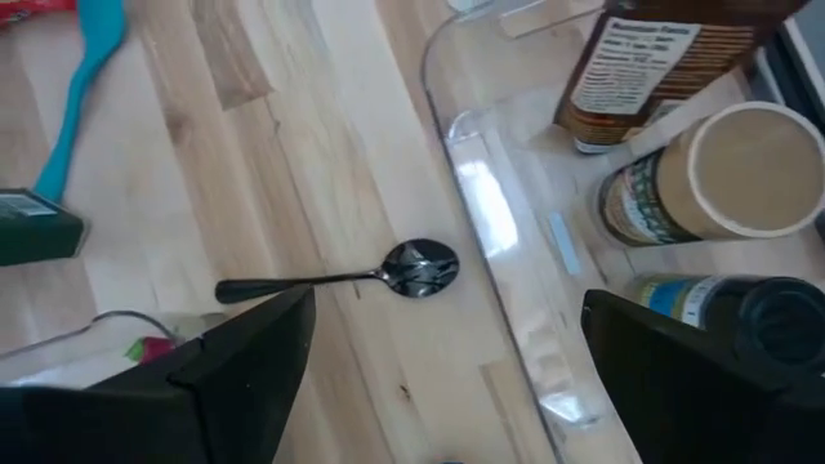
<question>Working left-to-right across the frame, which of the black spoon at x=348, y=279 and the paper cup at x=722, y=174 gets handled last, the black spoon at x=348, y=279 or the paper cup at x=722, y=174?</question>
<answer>the paper cup</answer>
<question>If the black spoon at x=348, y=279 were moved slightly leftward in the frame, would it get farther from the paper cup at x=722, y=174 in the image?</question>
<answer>yes</answer>
